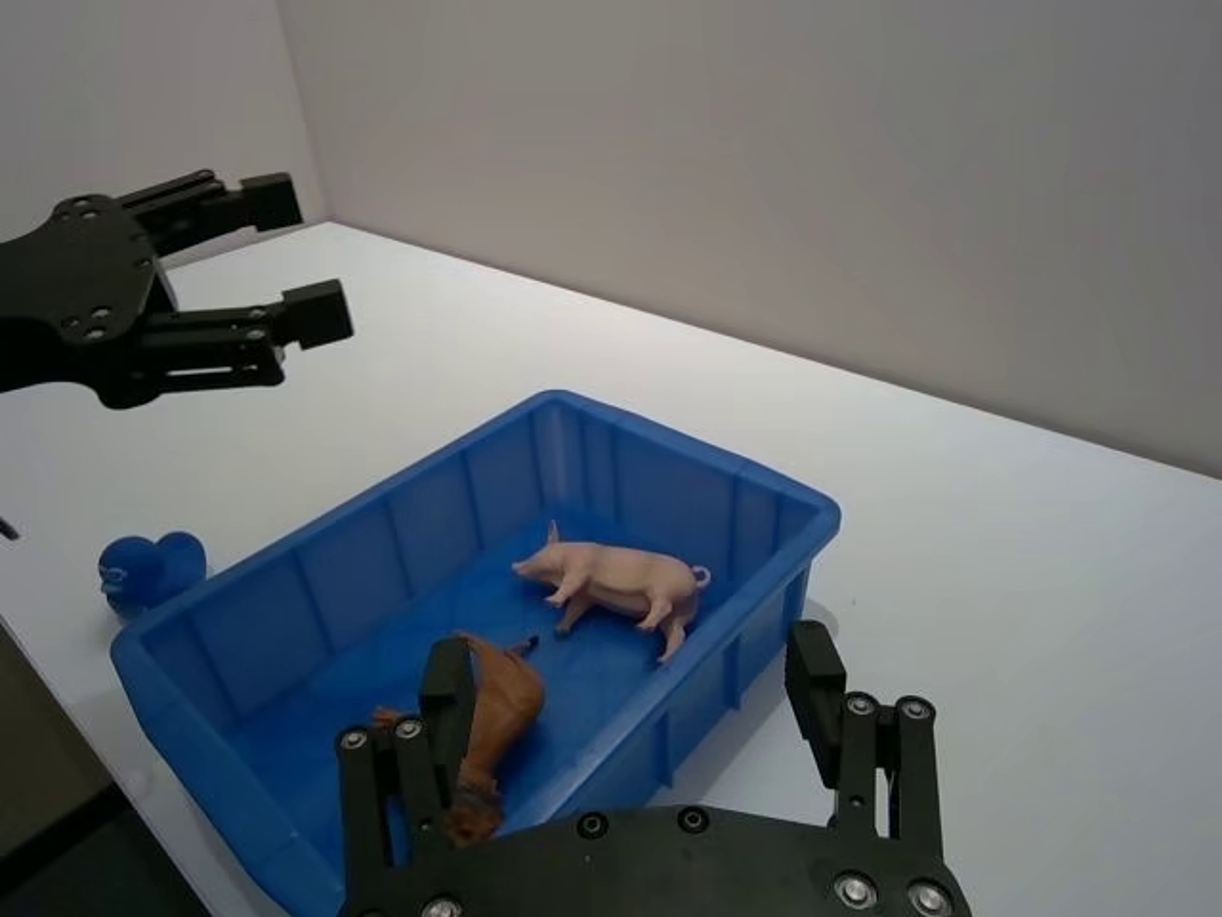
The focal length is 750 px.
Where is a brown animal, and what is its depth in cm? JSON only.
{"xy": [510, 692], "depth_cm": 29.6}
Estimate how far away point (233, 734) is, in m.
0.319
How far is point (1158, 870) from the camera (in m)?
0.266
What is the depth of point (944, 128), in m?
0.448
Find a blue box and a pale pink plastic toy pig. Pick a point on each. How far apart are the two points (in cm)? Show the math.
Blue box: pixel (243, 673), depth ≈ 31.7 cm
Pale pink plastic toy pig: pixel (652, 587), depth ≈ 34.5 cm
Gap in the image plane ≈ 17.8 cm
Depth gap = 34.5 − 31.7 = 2.8 cm
Total distance = √(gap in the image plane² + depth gap²) = √(17.8² + 2.8²) = 18.0 cm
